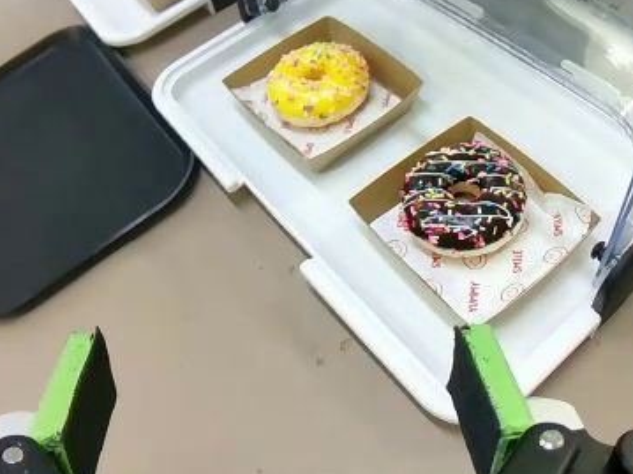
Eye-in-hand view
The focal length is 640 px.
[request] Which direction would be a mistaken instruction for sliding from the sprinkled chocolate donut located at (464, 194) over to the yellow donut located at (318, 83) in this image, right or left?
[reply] right
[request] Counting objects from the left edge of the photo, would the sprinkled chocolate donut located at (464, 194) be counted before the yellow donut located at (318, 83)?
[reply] no
